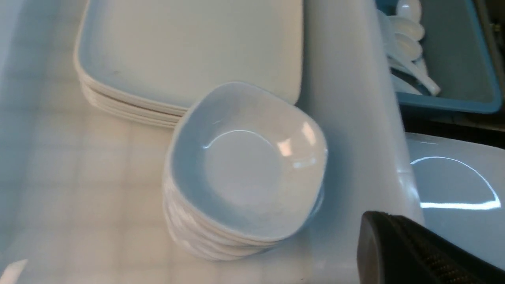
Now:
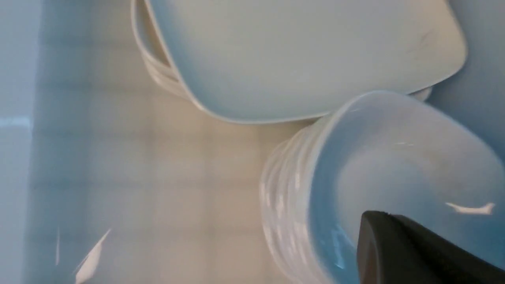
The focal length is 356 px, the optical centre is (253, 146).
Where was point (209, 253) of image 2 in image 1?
[124, 239]
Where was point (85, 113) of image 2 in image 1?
[30, 137]
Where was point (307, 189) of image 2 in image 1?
[173, 147]
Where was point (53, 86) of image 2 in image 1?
[8, 119]
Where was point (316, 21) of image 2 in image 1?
[199, 67]
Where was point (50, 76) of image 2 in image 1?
[6, 112]
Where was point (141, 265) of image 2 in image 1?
[65, 249]
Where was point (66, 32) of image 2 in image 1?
[22, 84]
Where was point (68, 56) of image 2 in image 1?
[22, 99]
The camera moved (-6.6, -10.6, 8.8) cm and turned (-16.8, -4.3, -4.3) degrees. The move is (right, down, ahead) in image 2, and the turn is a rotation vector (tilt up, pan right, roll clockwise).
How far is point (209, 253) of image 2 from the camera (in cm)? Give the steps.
In image 1: (124, 239)
Lens distortion: small
With the camera's turn undone = (124, 239) rotated by (16.8, 4.3, 4.3) degrees = (154, 123)
Shift in y = 123 - 253 = -130 px
Pixels from centre = 123 - 146 = -23 px
Depth = (focal length * move down - pixels from centre * move ahead) / shift = (356 * (-10.6) - (-23) * 8.8) / (-130) = (-3773.6 - (-202.4)) / (-130) = -3571.2 / (-130) = 27.5 cm
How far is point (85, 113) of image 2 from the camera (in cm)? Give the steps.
In image 1: (30, 137)
Lens distortion: small
With the camera's turn undone = (30, 137) rotated by (16.8, 4.3, 4.3) degrees = (59, 15)
Shift in y = 15 - 113 = -98 px
Pixels from centre = 15 - 146 = -131 px
Depth = (focal length * move down - pixels from centre * move ahead) / shift = (356 * (-10.6) - (-131) * 8.8) / (-98) = (-3773.6 - (-1152.8)) / (-98) = -2620.8 / (-98) = 26.7 cm
